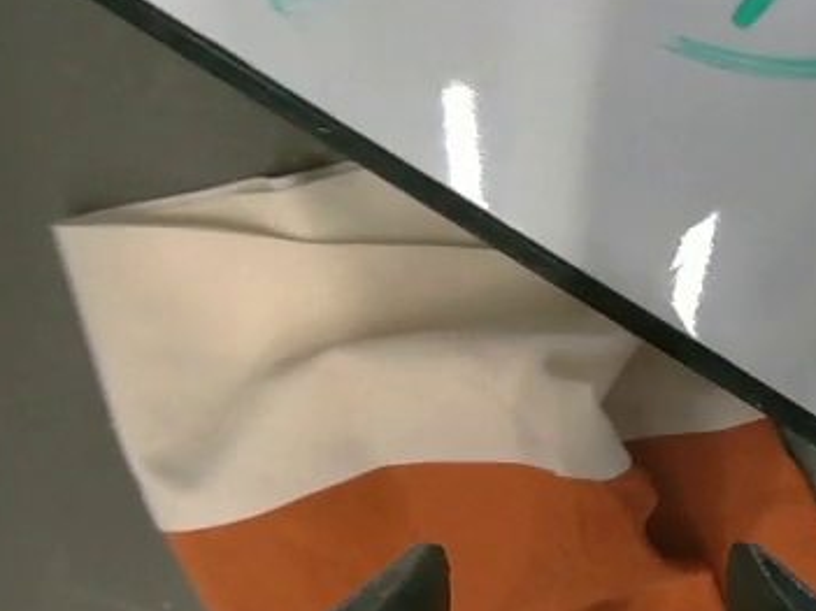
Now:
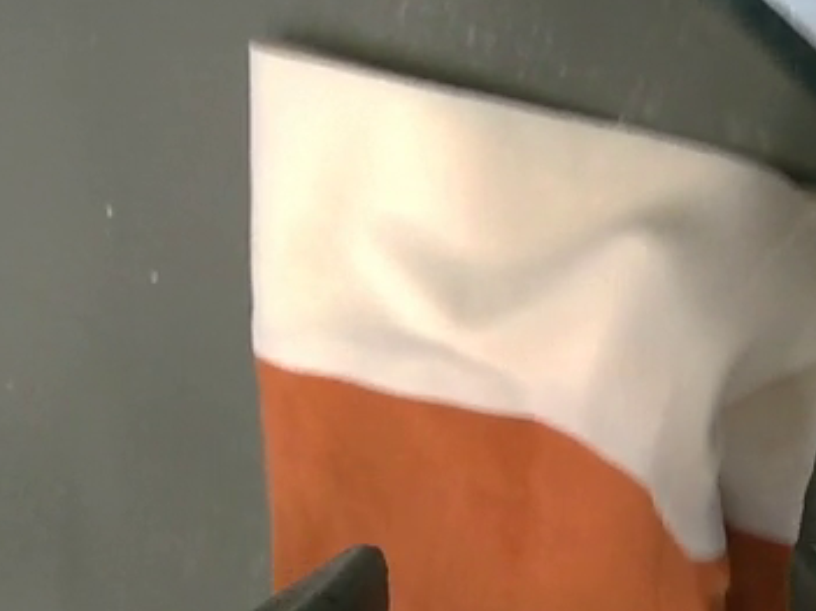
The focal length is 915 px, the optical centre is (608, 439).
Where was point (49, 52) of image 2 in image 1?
out of view
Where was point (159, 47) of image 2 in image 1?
out of view
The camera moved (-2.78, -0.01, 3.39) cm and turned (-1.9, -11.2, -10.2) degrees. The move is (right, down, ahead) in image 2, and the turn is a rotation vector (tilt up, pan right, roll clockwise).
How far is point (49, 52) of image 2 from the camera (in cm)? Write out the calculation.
Same point in image 1: out of view, so can't triangulate
Depth ≈ 23.6 cm
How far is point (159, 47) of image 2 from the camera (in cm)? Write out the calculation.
Same point in image 1: out of view, so can't triangulate
Depth ≈ 22.1 cm
